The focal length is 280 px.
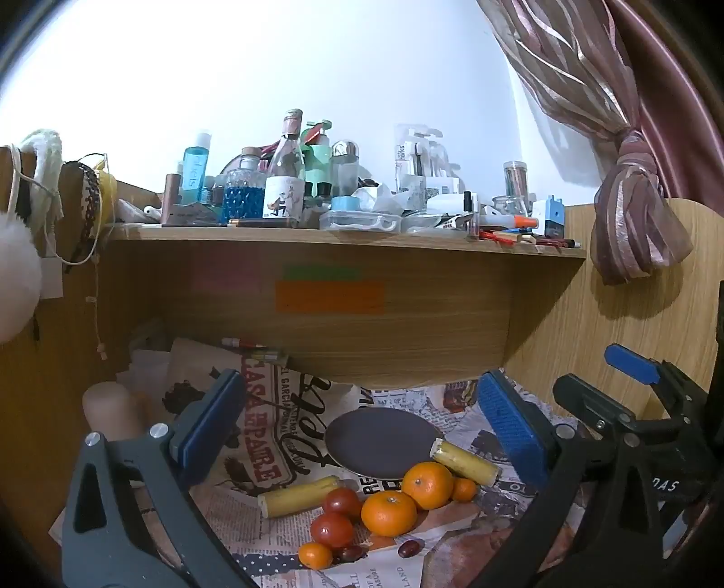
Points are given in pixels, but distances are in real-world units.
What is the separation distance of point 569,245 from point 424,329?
1.103 feet

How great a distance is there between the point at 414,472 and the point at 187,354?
375 millimetres

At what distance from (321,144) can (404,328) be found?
0.386 meters

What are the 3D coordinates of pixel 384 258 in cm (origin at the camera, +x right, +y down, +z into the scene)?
(4.3, -6.3, 53.4)

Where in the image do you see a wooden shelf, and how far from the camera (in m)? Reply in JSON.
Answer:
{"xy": [344, 238], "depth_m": 0.300}

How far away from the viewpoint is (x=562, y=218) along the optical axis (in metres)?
0.410

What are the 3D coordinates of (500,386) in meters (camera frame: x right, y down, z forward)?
(0.053, 0.036, 0.093)

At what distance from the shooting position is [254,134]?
46.6 cm

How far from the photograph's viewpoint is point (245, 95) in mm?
446

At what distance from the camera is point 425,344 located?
0.575m

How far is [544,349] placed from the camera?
470 millimetres

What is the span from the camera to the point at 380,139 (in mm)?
513

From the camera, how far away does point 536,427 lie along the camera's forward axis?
2.59 inches

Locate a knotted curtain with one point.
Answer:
(634, 204)

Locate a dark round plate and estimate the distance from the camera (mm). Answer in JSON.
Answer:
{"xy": [378, 441], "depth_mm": 422}

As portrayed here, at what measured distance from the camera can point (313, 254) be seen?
0.512 metres

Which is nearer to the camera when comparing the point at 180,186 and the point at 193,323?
the point at 180,186

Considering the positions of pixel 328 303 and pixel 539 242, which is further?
pixel 328 303

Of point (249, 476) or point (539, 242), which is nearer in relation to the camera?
point (249, 476)

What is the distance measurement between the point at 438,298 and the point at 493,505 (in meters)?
0.411

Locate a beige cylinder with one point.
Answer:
(113, 412)
